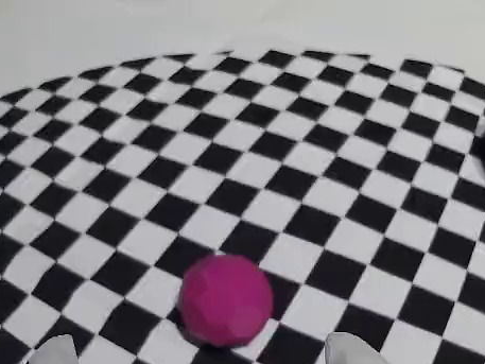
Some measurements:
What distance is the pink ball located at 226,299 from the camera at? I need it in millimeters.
197 mm
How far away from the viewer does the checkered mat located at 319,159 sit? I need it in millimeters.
287 mm
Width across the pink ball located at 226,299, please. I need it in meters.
0.034 m
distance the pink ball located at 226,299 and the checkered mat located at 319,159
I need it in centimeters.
11.6 cm
